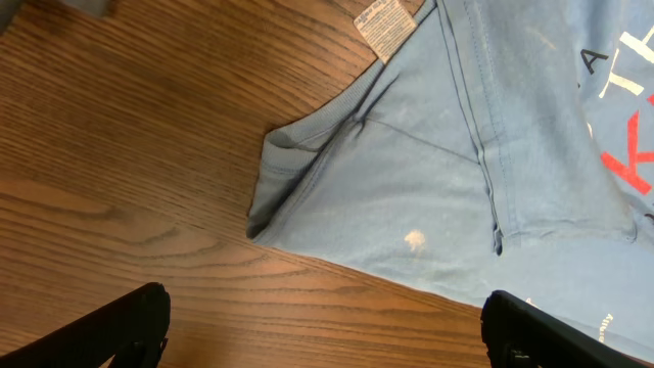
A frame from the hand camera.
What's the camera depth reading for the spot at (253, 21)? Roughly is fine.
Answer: 0.18m
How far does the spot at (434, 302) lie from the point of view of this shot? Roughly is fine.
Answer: 0.26m
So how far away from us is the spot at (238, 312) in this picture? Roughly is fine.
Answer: 0.25m
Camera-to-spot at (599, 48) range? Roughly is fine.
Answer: 0.20m
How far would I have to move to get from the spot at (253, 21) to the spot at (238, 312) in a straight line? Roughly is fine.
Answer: 0.20m
